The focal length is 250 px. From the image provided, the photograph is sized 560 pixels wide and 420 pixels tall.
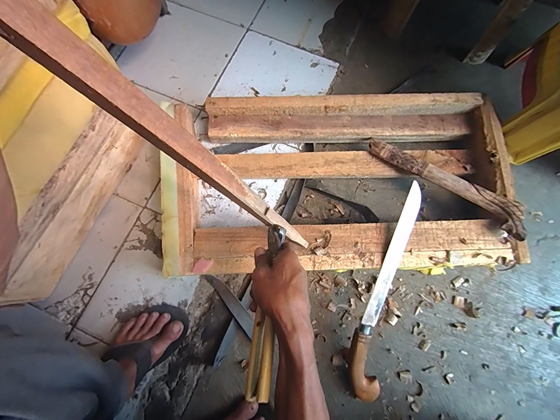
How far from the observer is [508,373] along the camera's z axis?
545mm

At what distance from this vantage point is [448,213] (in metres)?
0.598

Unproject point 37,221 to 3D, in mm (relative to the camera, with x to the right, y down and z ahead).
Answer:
(-461, 21, 474)

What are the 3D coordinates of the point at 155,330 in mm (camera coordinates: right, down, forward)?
(-260, 253, 523)

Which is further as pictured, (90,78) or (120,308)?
(120,308)

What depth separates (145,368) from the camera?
496 millimetres

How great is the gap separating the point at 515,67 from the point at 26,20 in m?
1.035

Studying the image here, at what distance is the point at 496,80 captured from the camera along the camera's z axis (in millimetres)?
709

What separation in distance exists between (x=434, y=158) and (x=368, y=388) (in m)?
0.538

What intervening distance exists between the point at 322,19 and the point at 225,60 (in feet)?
1.055

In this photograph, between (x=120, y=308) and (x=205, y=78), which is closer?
(x=120, y=308)

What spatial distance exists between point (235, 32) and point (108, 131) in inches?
18.69

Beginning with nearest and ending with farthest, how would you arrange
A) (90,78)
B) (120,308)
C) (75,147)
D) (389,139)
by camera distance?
(90,78) → (75,147) → (120,308) → (389,139)

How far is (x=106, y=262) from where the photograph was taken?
0.582 m

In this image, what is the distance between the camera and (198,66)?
71.6 cm

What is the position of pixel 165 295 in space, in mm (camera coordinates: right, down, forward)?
(-261, 195, 568)

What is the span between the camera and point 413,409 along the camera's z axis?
523mm

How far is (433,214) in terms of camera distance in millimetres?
610

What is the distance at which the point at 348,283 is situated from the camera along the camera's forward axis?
0.587 m

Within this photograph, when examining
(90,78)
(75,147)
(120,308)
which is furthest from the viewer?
(120,308)

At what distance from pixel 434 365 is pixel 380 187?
41.7 cm

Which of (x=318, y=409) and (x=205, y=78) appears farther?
(x=205, y=78)

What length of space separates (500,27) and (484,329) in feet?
2.391
